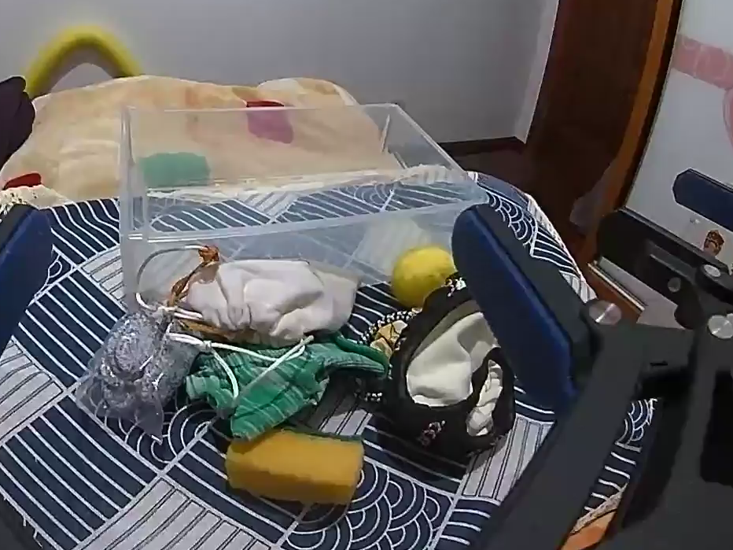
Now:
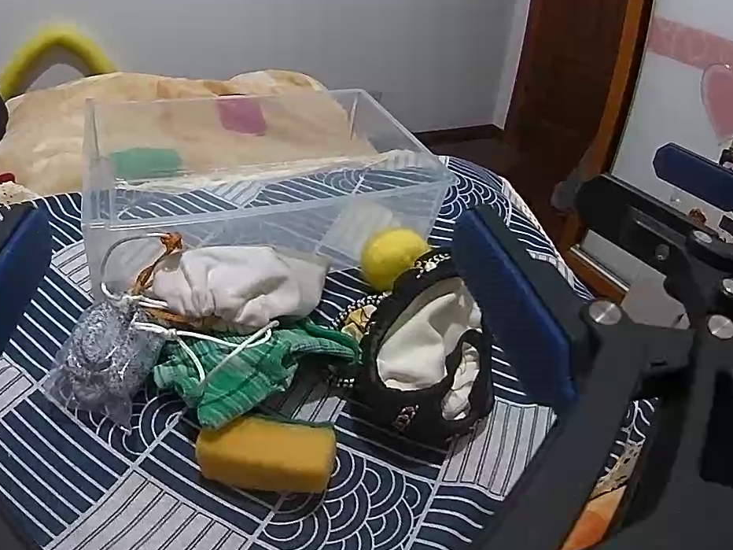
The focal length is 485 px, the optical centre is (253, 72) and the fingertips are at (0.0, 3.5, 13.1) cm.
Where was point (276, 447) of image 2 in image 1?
[304, 459]
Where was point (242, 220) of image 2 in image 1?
[278, 234]
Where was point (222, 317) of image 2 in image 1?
[257, 330]
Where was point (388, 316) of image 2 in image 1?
[418, 333]
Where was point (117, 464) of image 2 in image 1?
[144, 472]
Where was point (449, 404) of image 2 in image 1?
[473, 421]
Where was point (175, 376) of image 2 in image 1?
[208, 387]
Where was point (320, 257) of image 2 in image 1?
[352, 272]
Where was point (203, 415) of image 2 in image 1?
[237, 428]
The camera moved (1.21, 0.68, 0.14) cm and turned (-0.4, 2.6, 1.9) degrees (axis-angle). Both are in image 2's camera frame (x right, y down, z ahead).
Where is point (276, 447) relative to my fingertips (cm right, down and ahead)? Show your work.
In image 1: (304, 459)
Lens distortion: too large to triangulate
Estimated depth: about 17.1 cm
Right of the camera: about 1.0 cm
Down from the camera: about 17.0 cm
From the fingertips = (right, down, depth) - fingertips = (1.0, 17.0, 17.1) - (0.0, 3.5, 13.1) = (1.0, 13.5, 4.0) cm
Between the fingers? no
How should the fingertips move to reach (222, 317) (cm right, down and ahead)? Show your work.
In image 1: (257, 330)
Lens distortion: too large to triangulate
Estimated depth: about 23.2 cm
Right of the camera: about -1.6 cm
Down from the camera: about 12.9 cm
From the fingertips = (right, down, depth) - fingertips = (-1.6, 12.9, 23.2) - (0.0, 3.5, 13.1) = (-1.6, 9.4, 10.1) cm
Between the fingers? no
